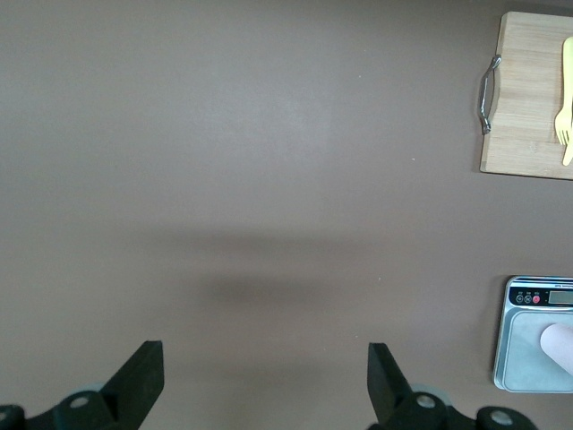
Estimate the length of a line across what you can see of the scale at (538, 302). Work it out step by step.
Actual size ≈ 19.7 cm
Edge pixels: (533, 277), (533, 391)
Apparent size = 391 - 277 = 114 px
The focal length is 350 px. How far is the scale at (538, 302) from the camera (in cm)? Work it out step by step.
Depth = focal length × actual size / apparent size = 350 × 19.7 / 114 = 60.5 cm
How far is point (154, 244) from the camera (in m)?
0.542
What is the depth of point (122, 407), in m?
0.114
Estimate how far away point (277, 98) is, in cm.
52.3
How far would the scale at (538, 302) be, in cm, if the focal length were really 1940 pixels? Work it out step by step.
Depth = focal length × actual size / apparent size = 1940 × 19.7 / 114 = 335.2 cm
